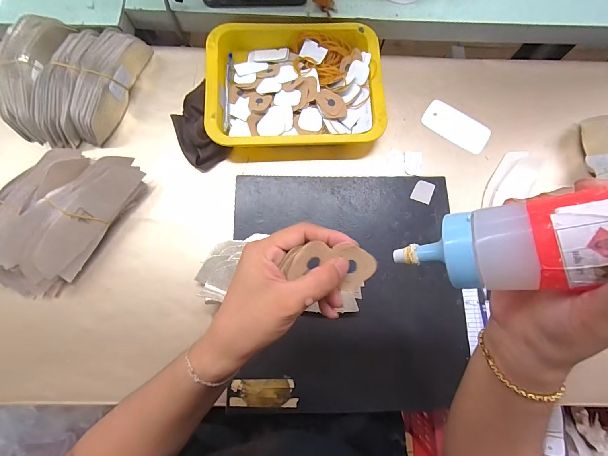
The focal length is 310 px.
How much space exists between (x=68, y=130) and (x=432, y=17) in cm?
57.2

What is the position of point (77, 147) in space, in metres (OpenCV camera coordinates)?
(-0.332, -0.118, 0.449)

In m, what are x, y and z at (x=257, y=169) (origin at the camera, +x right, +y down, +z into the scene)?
(-0.070, -0.088, 0.460)

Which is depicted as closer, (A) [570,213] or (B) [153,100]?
(A) [570,213]

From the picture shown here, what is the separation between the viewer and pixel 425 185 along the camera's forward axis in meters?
0.436

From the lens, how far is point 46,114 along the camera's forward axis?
0.416m

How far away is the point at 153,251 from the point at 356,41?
436 mm

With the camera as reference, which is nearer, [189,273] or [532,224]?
[532,224]

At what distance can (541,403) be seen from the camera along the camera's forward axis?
20.9 centimetres

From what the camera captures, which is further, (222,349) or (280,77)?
(280,77)

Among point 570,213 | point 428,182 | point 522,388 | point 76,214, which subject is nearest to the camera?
point 570,213

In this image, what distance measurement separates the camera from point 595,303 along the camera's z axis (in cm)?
14.5

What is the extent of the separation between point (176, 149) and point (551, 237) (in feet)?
1.485

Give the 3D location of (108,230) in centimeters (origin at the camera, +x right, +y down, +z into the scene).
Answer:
(-27.2, 0.3, 42.6)

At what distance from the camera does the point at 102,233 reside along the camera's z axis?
0.413 metres

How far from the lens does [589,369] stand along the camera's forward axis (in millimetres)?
444

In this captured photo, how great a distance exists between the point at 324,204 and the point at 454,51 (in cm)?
116.1

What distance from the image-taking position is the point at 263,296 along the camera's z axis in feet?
0.693

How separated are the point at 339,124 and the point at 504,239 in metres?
0.349

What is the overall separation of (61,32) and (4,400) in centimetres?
50.4

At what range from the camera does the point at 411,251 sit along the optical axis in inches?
7.78

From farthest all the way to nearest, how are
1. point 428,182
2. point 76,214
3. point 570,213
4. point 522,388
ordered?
point 428,182 > point 76,214 > point 522,388 > point 570,213

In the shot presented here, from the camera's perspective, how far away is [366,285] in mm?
406
